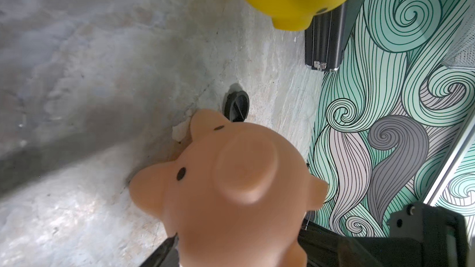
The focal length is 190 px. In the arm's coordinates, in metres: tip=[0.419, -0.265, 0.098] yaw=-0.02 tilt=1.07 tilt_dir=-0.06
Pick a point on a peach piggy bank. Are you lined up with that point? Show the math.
Peach piggy bank: at (238, 190)
Spot straight below the gripper: (249, 238)
Offset right in the picture: about 0.008 m (as if seen from straight overhead; perspective puts the point's pixel left of the landing spot)
Offset up in the picture: about 0.019 m
Picture right, in the arm's axes = (cos(yaw), sin(yaw)) = (cos(-0.02), sin(-0.02)) = (1.000, -0.020)
Picture up, in the arm's axes = (-sin(yaw), cos(yaw)) = (0.020, 1.000)
Move = offset right * picture right + offset up * picture up = 0.008 * (1.000, -0.020) + 0.019 * (0.020, 1.000) = (0.008, 0.019) m
Target = tip + move = (0.419, -0.265) + (0.008, 0.019) = (0.427, -0.246) m
Length of the move = sqrt(0.008^2 + 0.019^2) = 0.021 m
Lined up (within 0.02 m)? 0.021 >= 0.02, so no
